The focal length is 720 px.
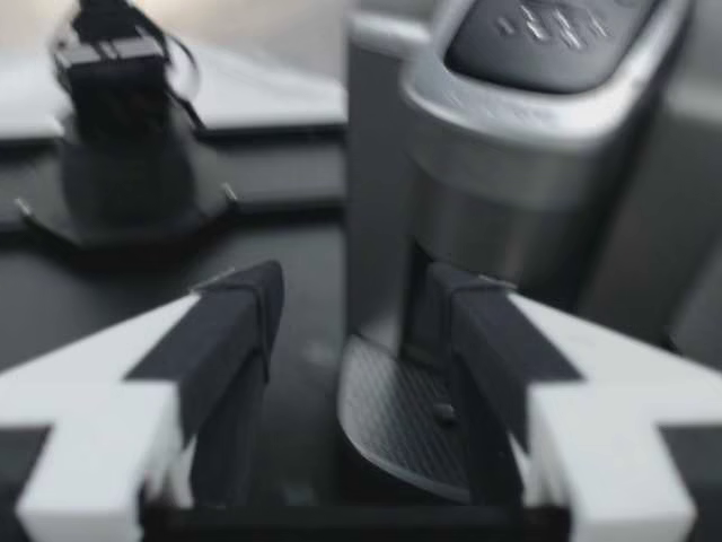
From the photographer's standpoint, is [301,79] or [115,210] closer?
[115,210]

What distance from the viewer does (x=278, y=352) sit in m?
0.59

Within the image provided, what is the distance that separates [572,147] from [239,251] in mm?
435

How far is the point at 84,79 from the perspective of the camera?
59.7 centimetres

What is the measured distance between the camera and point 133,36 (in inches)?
24.07

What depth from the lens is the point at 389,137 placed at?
427 mm

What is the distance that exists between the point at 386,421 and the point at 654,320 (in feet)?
0.61

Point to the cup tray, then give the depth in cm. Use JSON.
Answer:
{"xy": [395, 424], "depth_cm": 49.7}

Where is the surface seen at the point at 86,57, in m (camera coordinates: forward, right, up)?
(0.592, -0.224, 0.185)

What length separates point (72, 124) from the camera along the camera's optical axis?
2.145 ft

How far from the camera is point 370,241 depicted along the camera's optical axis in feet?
1.60

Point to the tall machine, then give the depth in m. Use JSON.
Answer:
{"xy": [509, 148], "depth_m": 0.306}

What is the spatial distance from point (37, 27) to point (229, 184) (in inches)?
16.07

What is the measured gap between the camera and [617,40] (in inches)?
12.53

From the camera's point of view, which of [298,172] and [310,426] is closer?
[310,426]

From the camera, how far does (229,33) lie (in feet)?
3.25

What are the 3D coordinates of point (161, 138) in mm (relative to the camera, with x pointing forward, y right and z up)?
(658, -179, 131)

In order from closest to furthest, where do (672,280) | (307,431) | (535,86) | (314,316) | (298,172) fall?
(535,86) → (672,280) → (307,431) → (314,316) → (298,172)

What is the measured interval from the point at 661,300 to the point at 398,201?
0.553 ft
